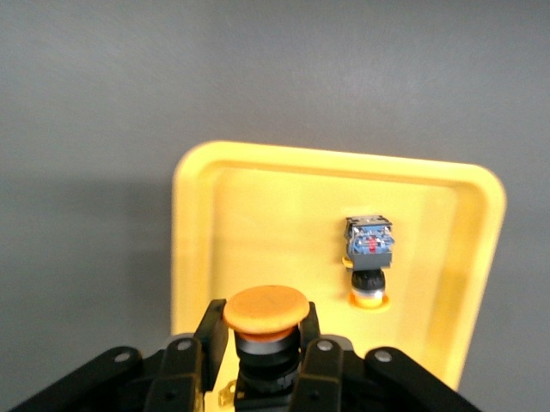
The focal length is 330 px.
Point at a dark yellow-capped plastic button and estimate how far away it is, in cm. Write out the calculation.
Pixel: (270, 309)
Edge pixels: (223, 314), (309, 305)
Size in the image = sqrt((309 - 223)**2 + (314 - 305)**2) = 86 px
Actual size ~ 3.6 cm
Distance from the camera = focal length * actual size / size in the image = 330 * 3.6 / 86 = 13.8 cm
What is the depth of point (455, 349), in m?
0.303
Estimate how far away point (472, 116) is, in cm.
27.7
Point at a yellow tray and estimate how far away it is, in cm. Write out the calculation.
Pixel: (260, 212)
Edge pixels: (172, 219), (485, 281)
Size in the image = sqrt((485 - 172)**2 + (281 - 219)**2) = 319 px
Actual size ~ 26.8 cm
Distance from the camera = focal length * actual size / size in the image = 330 * 26.8 / 319 = 27.7 cm
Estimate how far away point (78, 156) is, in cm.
28.1
